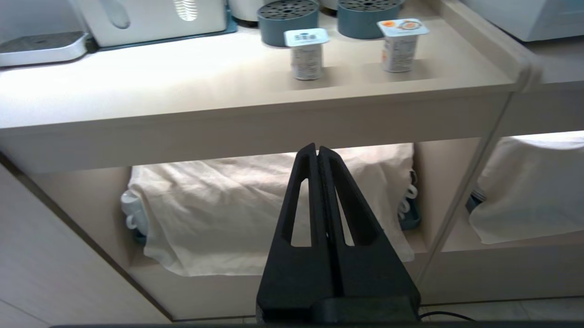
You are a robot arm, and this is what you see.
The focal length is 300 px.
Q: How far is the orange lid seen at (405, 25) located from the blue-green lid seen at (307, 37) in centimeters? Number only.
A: 15.0
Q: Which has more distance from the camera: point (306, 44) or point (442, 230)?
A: point (442, 230)
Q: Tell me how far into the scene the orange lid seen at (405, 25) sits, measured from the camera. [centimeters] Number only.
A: 45.8
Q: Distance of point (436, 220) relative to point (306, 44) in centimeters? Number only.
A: 53.7
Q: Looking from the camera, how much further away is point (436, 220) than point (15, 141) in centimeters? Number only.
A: 25.3
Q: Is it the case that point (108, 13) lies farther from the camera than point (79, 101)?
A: Yep.
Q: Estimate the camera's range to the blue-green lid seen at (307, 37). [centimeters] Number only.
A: 45.5
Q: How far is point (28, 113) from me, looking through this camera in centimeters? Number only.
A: 48.2
